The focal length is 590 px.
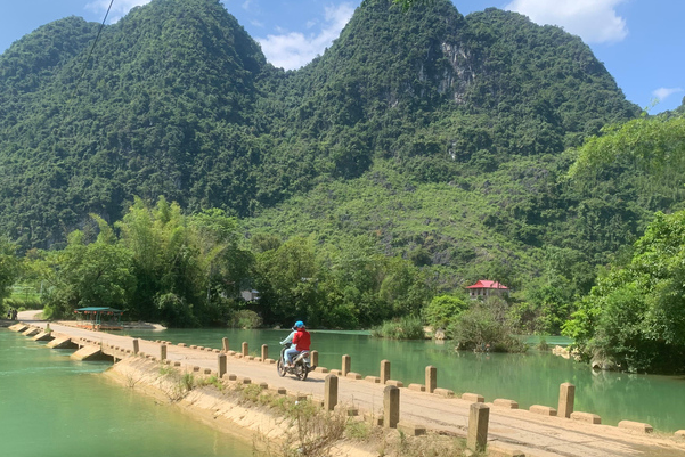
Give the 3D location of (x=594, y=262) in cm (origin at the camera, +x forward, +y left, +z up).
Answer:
(8031, -3383, -465)

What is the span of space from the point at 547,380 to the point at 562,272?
35156mm

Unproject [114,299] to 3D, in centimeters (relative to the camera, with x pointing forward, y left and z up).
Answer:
(4622, 1834, -569)

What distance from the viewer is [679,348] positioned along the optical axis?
23261mm

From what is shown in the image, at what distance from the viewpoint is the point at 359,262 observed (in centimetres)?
6621

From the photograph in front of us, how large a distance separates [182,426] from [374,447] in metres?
5.42

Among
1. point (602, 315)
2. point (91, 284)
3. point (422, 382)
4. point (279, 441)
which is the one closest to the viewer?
point (279, 441)

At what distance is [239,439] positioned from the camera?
11.2 meters

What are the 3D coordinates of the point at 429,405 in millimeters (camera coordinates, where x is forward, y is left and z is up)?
(11415, -1680, -3444)

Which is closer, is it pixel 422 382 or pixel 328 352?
pixel 422 382

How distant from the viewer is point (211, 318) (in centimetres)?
5292

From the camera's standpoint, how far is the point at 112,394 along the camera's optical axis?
16134mm

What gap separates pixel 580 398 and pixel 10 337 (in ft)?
100

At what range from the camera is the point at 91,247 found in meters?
46.0

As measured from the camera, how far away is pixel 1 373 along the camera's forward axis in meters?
19.0

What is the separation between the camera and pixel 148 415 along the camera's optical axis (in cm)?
1341

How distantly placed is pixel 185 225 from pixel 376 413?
51020 millimetres

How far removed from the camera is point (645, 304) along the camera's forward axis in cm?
2236

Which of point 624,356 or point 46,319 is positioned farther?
point 46,319

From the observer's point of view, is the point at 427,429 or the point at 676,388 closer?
the point at 427,429

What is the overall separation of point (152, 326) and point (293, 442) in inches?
1543

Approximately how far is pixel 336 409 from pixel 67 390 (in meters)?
10.2

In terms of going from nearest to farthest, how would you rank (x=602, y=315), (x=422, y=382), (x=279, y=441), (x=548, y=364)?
(x=279, y=441) → (x=422, y=382) → (x=602, y=315) → (x=548, y=364)
